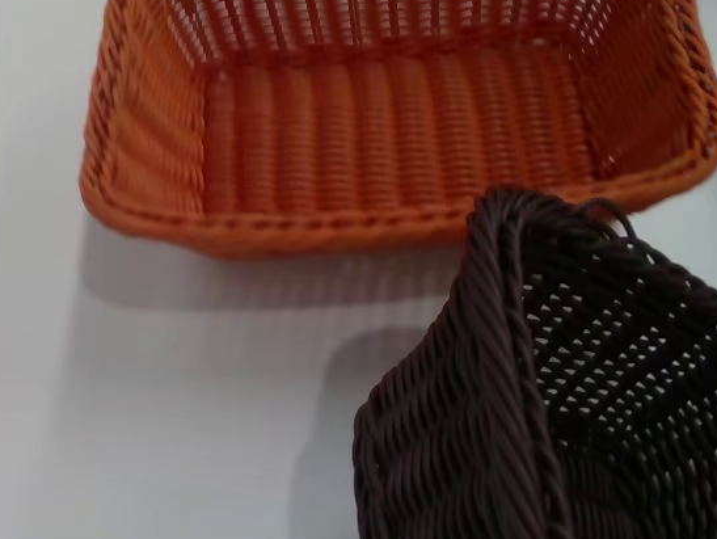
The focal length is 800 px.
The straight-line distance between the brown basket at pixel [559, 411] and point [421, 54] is 27.6 centimetres.
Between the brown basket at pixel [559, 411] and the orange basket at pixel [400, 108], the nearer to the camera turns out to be the brown basket.
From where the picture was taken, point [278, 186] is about 52.0 centimetres away.
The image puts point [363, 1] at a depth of 54.7 centimetres.
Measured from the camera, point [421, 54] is 56.6 centimetres away.
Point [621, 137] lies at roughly 49.0 centimetres from the camera.
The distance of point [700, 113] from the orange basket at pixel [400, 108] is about 19.8 centimetres.
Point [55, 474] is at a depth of 44.7 centimetres.
